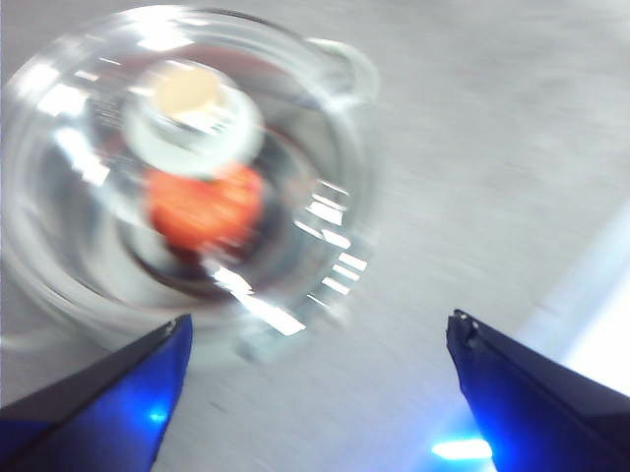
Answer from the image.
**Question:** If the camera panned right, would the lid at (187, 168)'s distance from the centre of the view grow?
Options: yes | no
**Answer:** yes

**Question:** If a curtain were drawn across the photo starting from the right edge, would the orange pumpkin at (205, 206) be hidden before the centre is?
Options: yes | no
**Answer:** no

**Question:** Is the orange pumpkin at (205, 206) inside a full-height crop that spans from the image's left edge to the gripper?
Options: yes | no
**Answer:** yes

